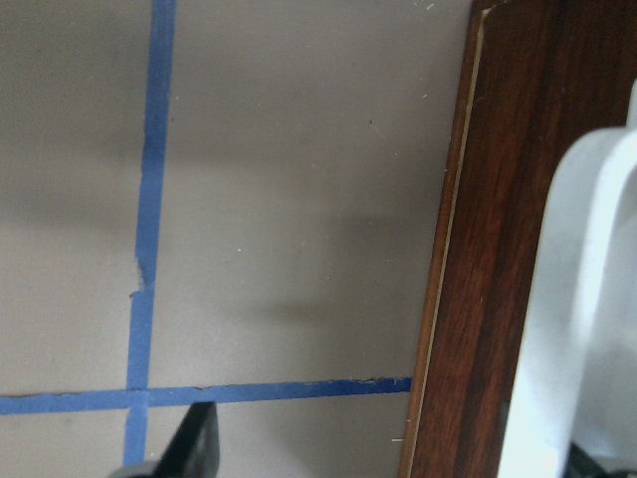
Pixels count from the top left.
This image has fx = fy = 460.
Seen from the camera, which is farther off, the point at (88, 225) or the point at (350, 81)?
The point at (350, 81)
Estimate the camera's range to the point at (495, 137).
23.7 centimeters
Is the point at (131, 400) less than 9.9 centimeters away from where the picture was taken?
No
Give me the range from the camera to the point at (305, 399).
26.4 centimeters
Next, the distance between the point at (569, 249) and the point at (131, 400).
20.5 centimeters
